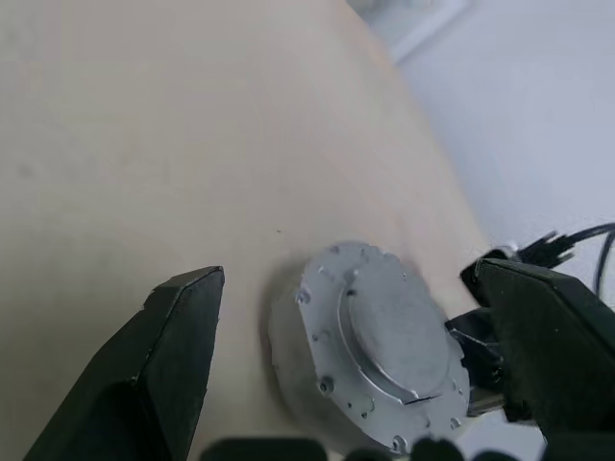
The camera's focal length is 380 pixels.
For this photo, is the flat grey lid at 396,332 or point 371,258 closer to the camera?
I'd say the flat grey lid at 396,332.

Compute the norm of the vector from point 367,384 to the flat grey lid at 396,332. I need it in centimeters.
Looks like 2.7 cm.

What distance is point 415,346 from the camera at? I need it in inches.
Around 6.6 in.

